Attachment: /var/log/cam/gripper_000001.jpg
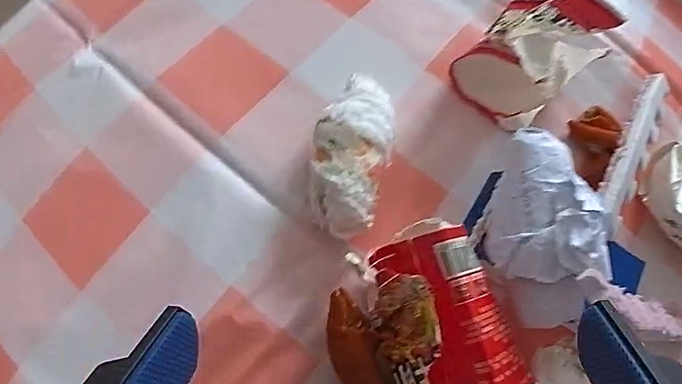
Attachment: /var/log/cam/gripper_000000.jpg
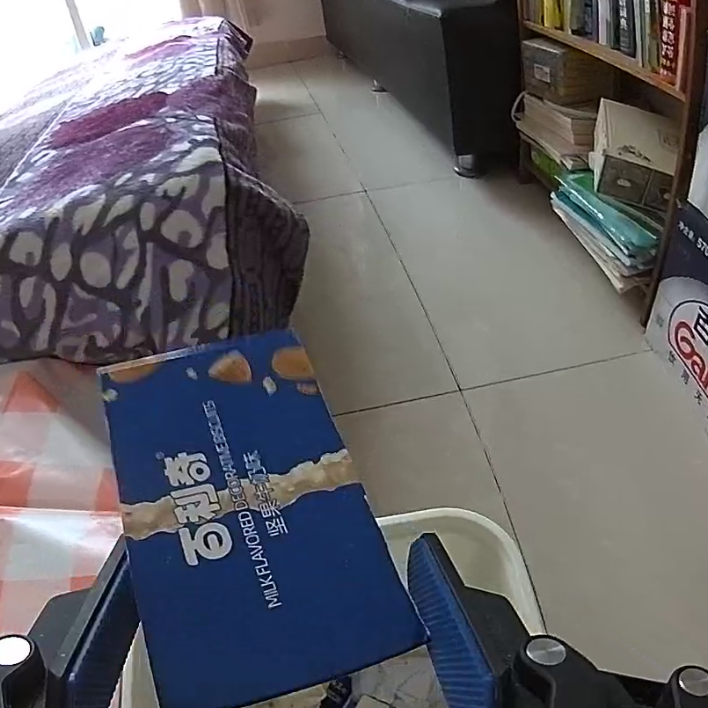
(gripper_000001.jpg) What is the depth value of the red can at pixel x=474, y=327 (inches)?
7.5
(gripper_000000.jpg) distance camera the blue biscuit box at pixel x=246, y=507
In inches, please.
4.3
